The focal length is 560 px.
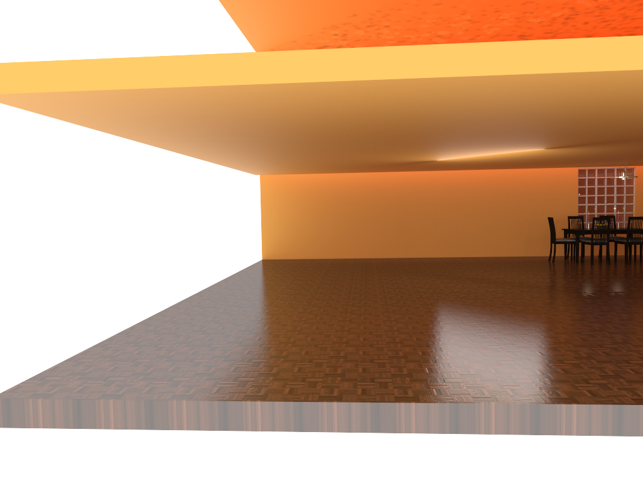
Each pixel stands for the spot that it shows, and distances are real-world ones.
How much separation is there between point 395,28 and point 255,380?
812cm

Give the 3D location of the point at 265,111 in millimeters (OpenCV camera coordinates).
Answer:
(-383, -883, 3792)

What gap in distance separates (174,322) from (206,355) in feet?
4.31

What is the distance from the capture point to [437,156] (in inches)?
296

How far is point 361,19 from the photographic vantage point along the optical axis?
9356mm

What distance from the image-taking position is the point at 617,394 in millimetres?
3069

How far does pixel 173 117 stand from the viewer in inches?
156

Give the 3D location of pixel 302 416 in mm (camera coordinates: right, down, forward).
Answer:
(-105, 957, 3047)

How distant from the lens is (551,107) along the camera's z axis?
3863mm

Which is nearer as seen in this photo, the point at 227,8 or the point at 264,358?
the point at 264,358

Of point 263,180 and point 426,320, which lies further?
point 263,180

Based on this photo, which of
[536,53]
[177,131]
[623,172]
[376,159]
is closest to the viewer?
[536,53]

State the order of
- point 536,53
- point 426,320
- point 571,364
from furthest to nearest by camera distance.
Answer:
point 426,320 > point 571,364 > point 536,53

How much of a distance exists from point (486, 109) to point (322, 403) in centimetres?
229

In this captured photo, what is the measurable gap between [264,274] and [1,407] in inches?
230

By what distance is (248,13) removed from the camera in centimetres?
897

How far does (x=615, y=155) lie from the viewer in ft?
26.2

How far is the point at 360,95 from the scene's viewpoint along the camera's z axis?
10.8 feet

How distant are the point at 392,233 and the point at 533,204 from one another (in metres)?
2.84

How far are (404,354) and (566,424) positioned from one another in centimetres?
126

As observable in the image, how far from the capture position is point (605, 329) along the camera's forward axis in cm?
461

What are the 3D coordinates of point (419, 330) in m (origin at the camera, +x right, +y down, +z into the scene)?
(0.83, 0.75, 4.72)
